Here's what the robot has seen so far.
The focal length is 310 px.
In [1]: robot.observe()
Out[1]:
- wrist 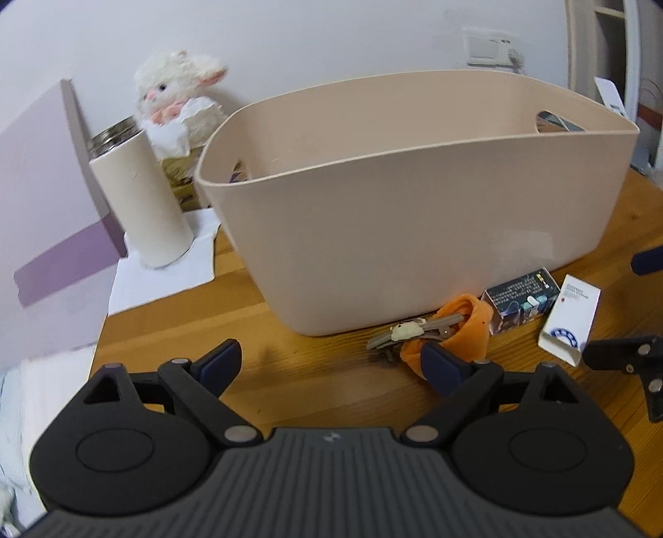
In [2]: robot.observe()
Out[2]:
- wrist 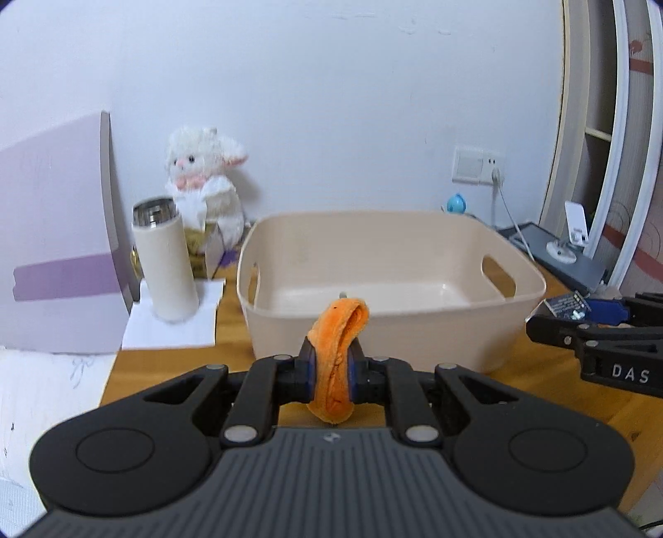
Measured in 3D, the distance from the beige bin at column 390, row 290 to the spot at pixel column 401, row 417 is 380 mm.
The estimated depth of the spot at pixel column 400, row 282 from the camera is 445 mm.
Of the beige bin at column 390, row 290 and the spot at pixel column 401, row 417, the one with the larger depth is the beige bin at column 390, row 290.
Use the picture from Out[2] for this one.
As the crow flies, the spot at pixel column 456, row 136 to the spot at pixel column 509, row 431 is 755 mm.
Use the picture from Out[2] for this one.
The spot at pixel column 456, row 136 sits 662 mm from the camera.
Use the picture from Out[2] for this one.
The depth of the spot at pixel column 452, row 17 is 498 mm.
